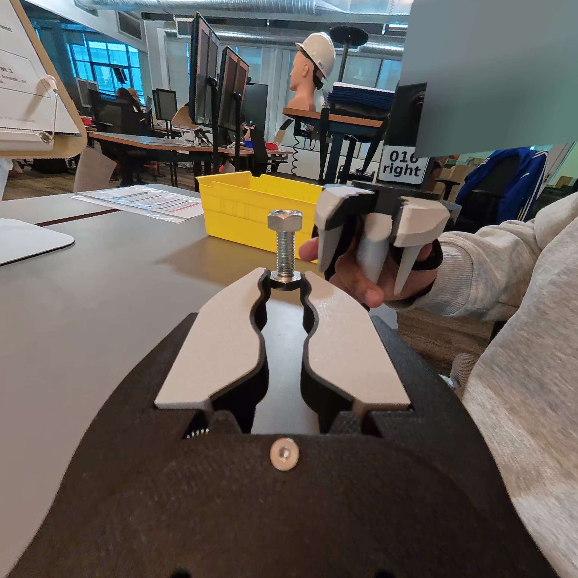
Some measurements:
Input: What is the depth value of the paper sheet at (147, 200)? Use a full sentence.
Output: The z-distance from the camera to the paper sheet at (147, 200) is 62.0 centimetres.
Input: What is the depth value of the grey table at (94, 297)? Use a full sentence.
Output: The z-distance from the camera to the grey table at (94, 297) is 27.2 centimetres.
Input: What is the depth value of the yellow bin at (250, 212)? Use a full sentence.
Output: The z-distance from the camera to the yellow bin at (250, 212) is 41.4 centimetres.
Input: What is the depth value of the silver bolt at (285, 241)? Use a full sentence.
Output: The z-distance from the camera to the silver bolt at (285, 241) is 12.2 centimetres.
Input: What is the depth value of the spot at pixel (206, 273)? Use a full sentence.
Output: The z-distance from the camera to the spot at pixel (206, 273) is 35.3 centimetres.
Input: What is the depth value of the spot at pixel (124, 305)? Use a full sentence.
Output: The z-distance from the camera to the spot at pixel (124, 305) is 26.7 centimetres.
